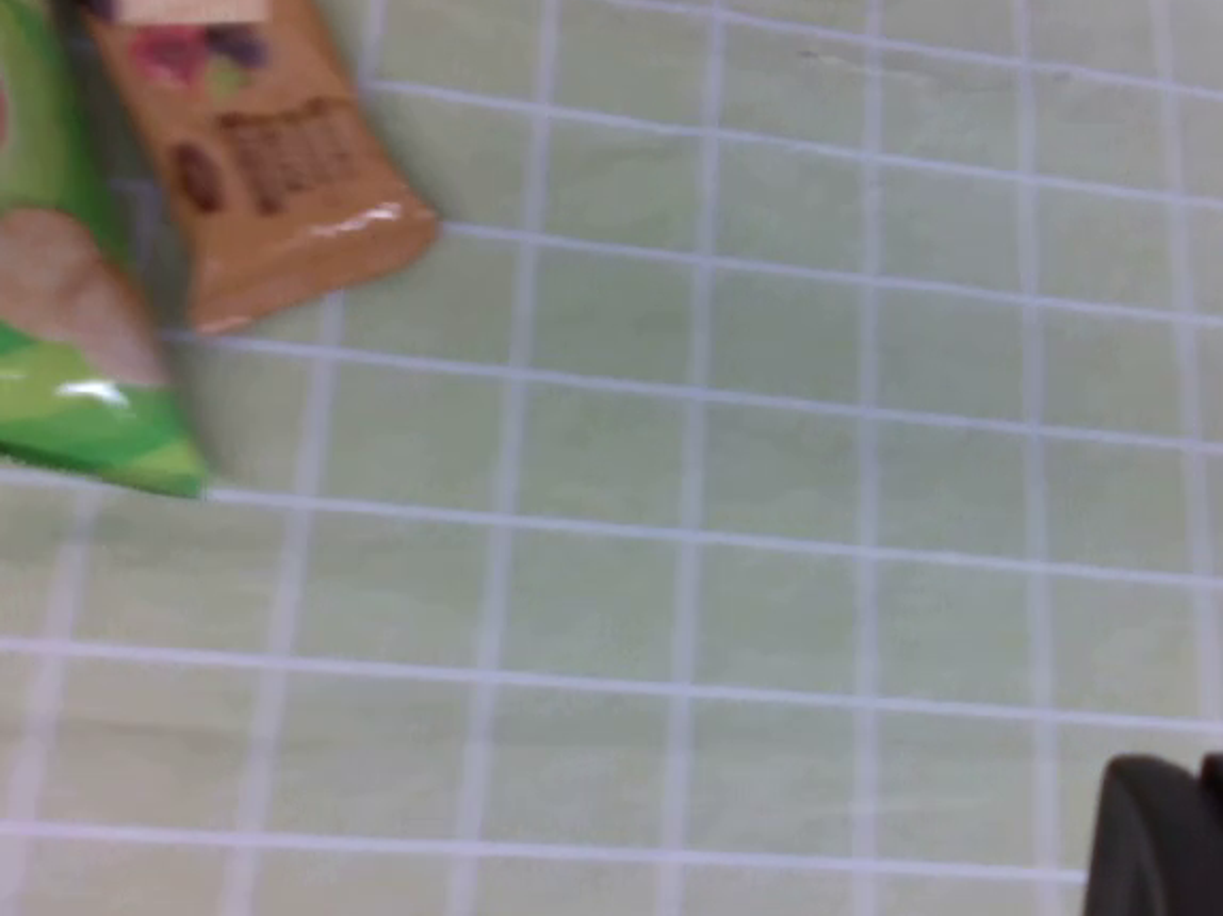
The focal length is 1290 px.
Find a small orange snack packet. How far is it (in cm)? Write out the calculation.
Location: (290, 205)
Endpoints: (147, 149), (348, 76)
Size in pixels = sqrt((348 - 147)^2 + (149 - 76)^2) = 214 px
True size: about 5.2 cm
Depth = focal length * true size / size in pixels = 1290 * 5.2 / 214 = 31.3 cm
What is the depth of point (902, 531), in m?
0.34
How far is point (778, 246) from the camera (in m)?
0.36
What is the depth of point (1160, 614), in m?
0.35
